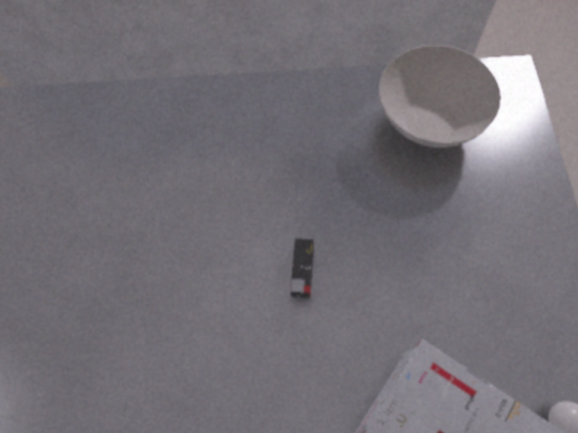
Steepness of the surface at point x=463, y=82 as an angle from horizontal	50°
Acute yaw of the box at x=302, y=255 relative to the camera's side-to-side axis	85°
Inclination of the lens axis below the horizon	64°
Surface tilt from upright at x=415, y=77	42°
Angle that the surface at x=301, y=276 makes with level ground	0°
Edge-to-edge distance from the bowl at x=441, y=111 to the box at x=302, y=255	17.7 cm
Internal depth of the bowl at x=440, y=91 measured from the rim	5.6 cm
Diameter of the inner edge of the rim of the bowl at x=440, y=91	15.5 cm
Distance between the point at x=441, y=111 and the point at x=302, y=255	29.7 cm
